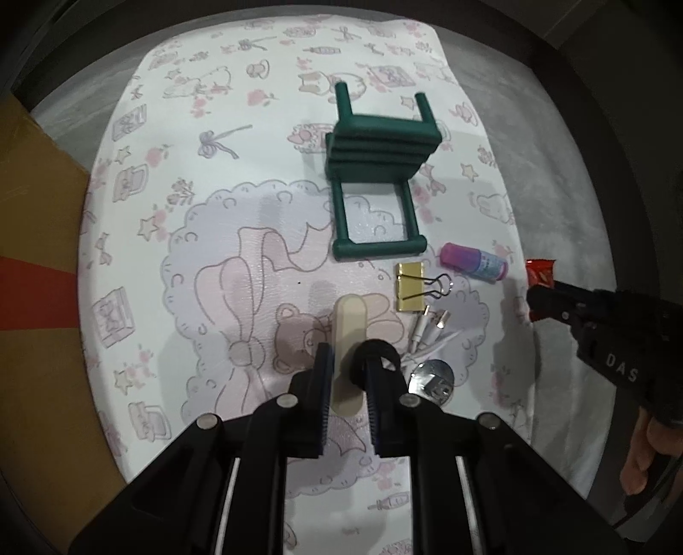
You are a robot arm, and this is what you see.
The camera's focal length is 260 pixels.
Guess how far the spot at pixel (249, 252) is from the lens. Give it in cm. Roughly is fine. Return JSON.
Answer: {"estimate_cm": 16}
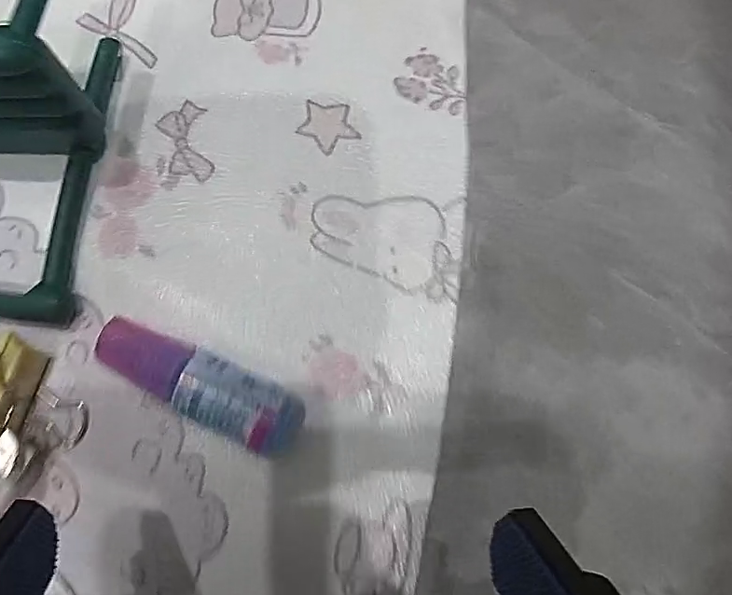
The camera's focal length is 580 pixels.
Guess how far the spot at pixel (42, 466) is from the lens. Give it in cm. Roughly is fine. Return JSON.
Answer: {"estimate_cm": 15}
